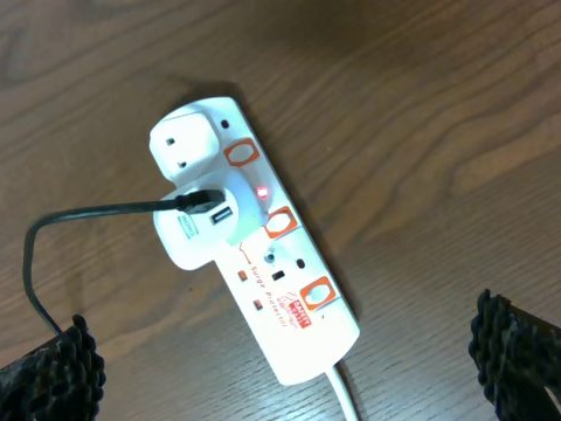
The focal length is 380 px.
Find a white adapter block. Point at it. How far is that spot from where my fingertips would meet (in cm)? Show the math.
Where the fingertips would meet: pixel (271, 348), depth ≈ 9.5 cm
White adapter block: pixel (203, 145), depth ≈ 25.9 cm
Forward = object depth - fingertip depth = 25.9 - 9.5 = 16.4 cm
Right of the fingertips ≈ -4.6 cm
Down from the fingertips ≈ -7.8 cm
Distance = √(forward² + right² + down²) = √(16.4² + (-4.6)² + (-7.8)²) = 18.7 cm
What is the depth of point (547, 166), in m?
0.25
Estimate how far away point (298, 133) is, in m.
0.28
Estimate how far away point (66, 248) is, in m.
0.32
